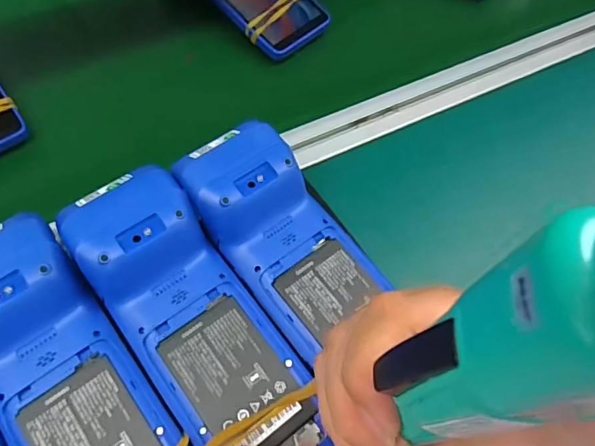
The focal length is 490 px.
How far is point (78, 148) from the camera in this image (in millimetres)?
439

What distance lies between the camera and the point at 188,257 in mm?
323

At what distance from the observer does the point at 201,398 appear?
29.1cm

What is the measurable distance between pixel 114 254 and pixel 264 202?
10.5 centimetres

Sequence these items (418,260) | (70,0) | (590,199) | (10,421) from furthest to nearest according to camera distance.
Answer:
(418,260)
(590,199)
(70,0)
(10,421)

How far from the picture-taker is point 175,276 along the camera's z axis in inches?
12.54

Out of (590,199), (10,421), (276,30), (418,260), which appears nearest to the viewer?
(10,421)

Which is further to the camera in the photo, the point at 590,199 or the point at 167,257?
the point at 590,199

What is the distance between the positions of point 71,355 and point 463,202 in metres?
0.658

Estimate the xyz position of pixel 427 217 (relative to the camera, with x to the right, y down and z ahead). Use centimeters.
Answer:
(21.6, -1.0, 84.2)

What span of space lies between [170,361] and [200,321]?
0.030 m

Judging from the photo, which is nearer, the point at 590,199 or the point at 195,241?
the point at 195,241

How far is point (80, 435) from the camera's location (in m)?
0.274

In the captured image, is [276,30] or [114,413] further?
[276,30]

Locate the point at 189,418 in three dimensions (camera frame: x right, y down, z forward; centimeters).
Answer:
(-6.4, 11.5, 28.8)

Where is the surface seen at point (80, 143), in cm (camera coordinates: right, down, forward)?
(-20.1, -7.4, 43.9)

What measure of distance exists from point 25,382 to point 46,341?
2.5 cm

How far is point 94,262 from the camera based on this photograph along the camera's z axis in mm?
293

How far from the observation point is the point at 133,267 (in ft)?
0.995

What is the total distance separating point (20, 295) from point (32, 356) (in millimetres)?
38

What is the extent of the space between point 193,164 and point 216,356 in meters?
0.128

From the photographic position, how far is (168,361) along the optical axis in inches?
11.67

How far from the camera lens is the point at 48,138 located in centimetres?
42.5
